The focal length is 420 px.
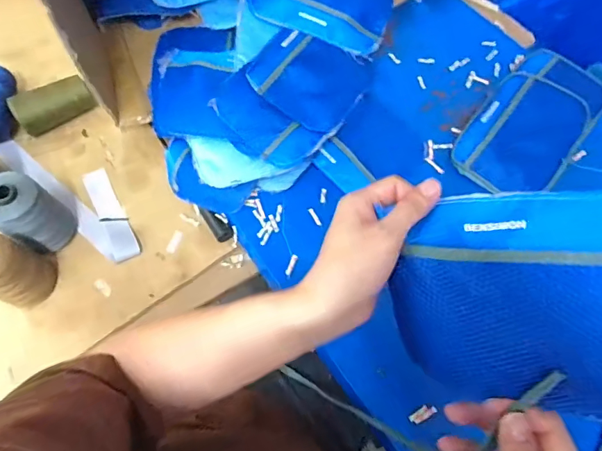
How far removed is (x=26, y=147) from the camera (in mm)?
604

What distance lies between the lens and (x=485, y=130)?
61.1 cm

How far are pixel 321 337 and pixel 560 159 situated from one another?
0.483m

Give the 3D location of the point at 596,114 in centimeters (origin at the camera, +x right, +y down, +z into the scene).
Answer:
(43.0, -16.5, 64.3)

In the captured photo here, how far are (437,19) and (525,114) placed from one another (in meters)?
0.240

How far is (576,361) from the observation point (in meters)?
0.283

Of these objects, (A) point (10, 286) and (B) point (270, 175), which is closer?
(A) point (10, 286)

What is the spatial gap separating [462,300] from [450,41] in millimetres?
549

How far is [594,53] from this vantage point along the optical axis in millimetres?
1371

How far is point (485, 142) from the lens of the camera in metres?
0.603

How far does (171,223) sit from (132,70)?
0.251 meters

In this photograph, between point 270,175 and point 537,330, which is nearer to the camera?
point 537,330

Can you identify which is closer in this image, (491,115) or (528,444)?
(528,444)

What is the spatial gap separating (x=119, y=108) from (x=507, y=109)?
0.557m

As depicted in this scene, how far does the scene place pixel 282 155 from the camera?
0.552 metres

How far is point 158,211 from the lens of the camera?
0.581 metres

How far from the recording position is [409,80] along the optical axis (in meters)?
0.677

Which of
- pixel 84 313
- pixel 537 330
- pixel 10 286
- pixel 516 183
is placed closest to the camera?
pixel 537 330

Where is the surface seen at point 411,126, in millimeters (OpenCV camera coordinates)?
(163, -150, 640)

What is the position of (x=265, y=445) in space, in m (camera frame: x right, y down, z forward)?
(-0.043, 0.256, 0.503)

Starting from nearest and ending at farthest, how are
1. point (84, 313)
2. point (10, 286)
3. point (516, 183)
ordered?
point (10, 286), point (84, 313), point (516, 183)

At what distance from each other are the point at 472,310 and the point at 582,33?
4.778 feet

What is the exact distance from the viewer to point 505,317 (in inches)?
11.59
